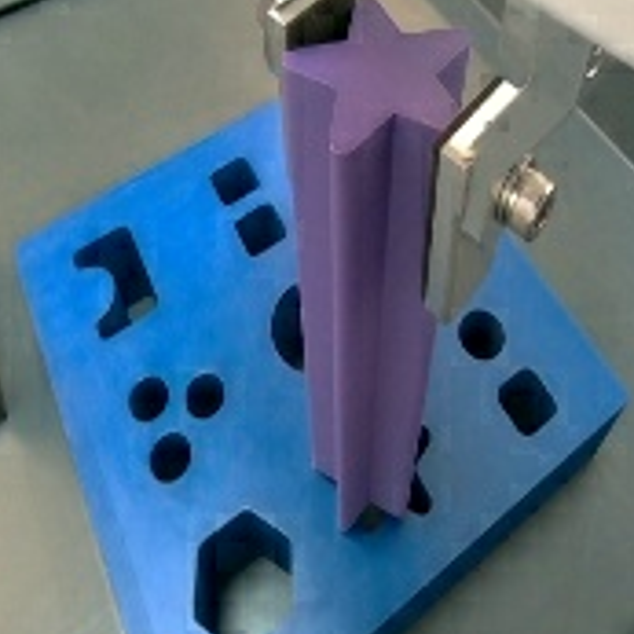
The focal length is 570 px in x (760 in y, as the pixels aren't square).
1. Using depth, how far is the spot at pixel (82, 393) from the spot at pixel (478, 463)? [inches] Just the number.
7.3
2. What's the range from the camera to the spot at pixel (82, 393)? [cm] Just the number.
27.4
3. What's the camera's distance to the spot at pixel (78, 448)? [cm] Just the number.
26.2
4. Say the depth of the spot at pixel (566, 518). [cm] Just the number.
28.4
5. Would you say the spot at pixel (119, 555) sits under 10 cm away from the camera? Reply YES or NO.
NO
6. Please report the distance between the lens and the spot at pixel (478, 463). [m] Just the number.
0.248
